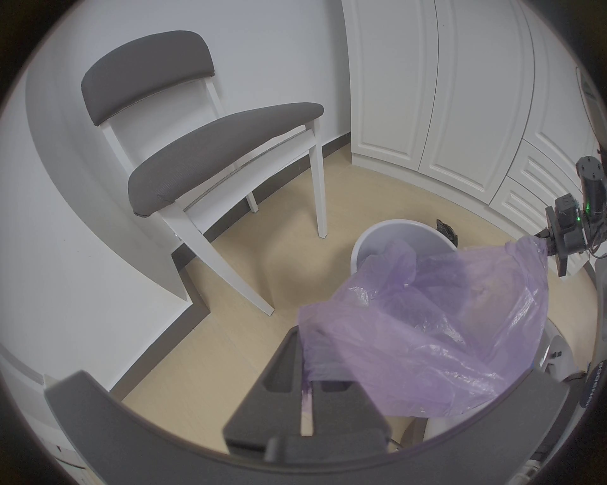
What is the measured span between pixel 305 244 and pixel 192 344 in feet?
1.743

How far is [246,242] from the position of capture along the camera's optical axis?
660 mm

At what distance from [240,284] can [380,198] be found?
71.0 cm

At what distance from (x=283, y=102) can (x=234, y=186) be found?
27.54 inches

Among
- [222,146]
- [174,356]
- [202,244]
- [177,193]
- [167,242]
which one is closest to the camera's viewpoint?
[177,193]

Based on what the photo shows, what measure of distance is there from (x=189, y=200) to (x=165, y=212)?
50.2 centimetres

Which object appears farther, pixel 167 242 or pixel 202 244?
pixel 167 242

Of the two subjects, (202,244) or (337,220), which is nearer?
(202,244)

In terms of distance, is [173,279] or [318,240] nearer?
[173,279]

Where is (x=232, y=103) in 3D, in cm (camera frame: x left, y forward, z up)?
(26.3, 46.4, 52.5)

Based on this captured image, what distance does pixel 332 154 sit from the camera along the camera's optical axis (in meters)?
1.082

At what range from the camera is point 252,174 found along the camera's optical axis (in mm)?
238

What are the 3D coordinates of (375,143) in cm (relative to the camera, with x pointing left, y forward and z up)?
(-38.6, 73.9, 53.0)

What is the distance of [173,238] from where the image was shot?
0.540 metres

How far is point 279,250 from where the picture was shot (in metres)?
0.612

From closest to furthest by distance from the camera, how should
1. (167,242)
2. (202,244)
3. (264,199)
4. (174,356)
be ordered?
1. (202,244)
2. (174,356)
3. (167,242)
4. (264,199)

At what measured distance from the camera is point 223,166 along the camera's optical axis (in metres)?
0.166

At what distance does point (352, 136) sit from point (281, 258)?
0.776 meters

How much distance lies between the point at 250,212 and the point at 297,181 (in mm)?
327

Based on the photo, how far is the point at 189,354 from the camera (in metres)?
0.398

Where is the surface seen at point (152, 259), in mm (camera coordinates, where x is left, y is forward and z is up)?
(442, 373, -46)

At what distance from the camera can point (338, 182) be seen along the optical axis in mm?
841

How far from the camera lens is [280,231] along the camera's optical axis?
672mm
